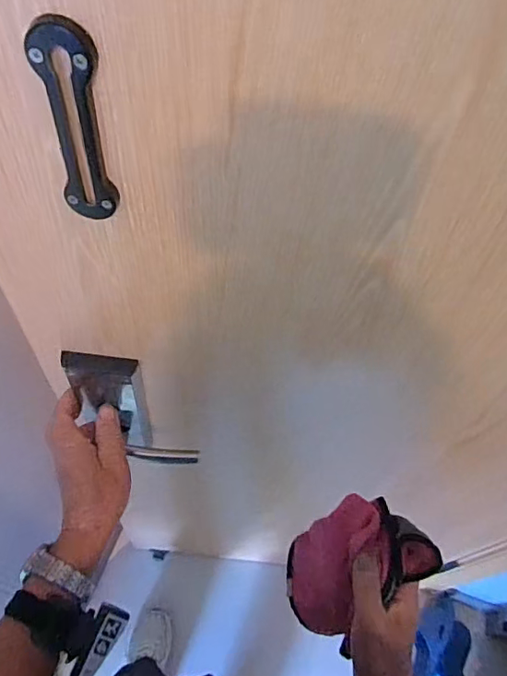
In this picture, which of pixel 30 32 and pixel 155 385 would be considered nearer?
pixel 30 32

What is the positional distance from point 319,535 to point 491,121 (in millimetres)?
445

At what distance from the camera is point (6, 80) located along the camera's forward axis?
0.282 meters

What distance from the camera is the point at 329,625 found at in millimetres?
530

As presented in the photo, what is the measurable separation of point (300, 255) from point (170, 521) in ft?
3.786

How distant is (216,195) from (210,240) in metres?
0.042

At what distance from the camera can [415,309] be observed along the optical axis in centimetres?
42.1

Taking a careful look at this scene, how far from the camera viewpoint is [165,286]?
42.7 centimetres

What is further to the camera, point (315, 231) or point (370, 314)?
point (370, 314)

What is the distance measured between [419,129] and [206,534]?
1256 mm

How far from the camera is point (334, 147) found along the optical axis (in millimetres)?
301

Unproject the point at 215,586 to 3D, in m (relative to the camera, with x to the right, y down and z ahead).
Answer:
(-0.099, 0.640, 1.329)

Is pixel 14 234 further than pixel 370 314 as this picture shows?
No

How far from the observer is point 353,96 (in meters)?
0.273

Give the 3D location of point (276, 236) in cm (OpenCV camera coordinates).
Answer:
(1.6, -7.2, 36.6)

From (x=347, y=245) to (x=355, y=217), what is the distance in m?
0.028

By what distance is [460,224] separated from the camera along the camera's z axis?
34.2 centimetres

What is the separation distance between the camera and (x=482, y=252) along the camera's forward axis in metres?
0.364

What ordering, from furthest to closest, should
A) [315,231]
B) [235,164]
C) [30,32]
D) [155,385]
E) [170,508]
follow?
[170,508] → [155,385] → [315,231] → [235,164] → [30,32]

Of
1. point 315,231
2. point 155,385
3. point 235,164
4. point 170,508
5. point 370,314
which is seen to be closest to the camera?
point 235,164

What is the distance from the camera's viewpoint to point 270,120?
290 mm

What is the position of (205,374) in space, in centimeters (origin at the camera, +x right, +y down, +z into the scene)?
(-11.4, 8.7, 122.2)

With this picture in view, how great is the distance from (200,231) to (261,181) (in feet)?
0.210
